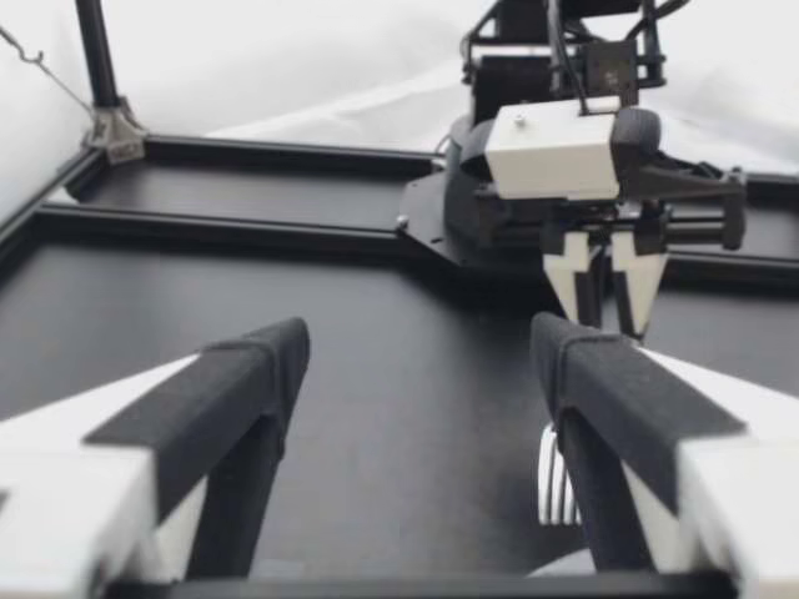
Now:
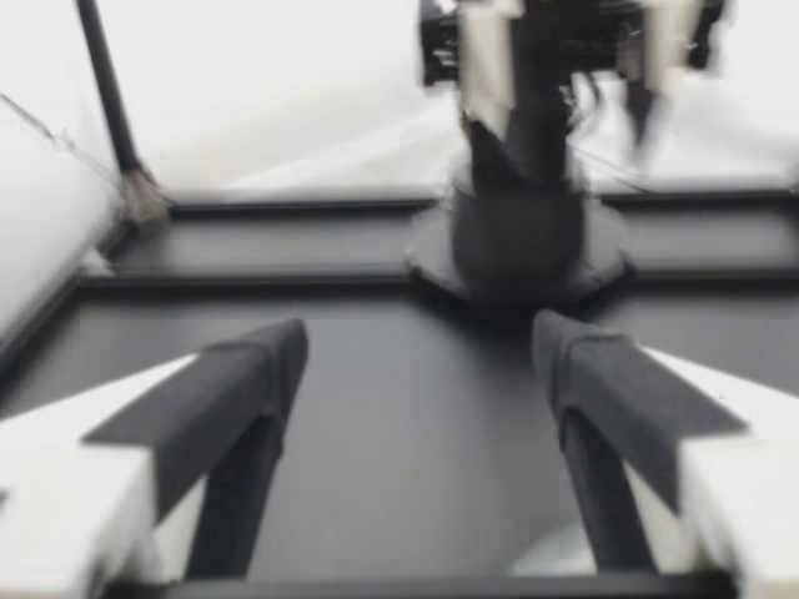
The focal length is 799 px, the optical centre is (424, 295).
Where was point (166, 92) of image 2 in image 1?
[155, 30]
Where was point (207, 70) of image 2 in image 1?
[202, 11]
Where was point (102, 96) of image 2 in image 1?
[85, 24]
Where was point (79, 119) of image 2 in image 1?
[57, 45]
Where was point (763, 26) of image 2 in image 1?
out of view
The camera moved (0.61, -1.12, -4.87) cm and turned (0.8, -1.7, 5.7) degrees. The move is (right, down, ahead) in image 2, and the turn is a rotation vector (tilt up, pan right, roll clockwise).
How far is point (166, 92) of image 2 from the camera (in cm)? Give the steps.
Match in image 1: (155, 30)
Lens distortion: small
Without the rotation = (155, 30) rotated by (-0.8, 1.7, -5.7) degrees = (158, 71)
Disparity in y = 71 - 92 = -21 px
Pixels from centre = 71 - 295 = -224 px
Depth = (focal length * move down - pixels from centre * move ahead) / disparity = (799 * (-1.12) - (-224) * (-4.87)) / (-21) = (-894.88 - 1090.88) / (-21) = -1985.76 / (-21) = 94.6 cm
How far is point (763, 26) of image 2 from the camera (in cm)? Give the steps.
Match in image 1: out of view, so can't triangulate
Estimated depth ≈ 88.2 cm
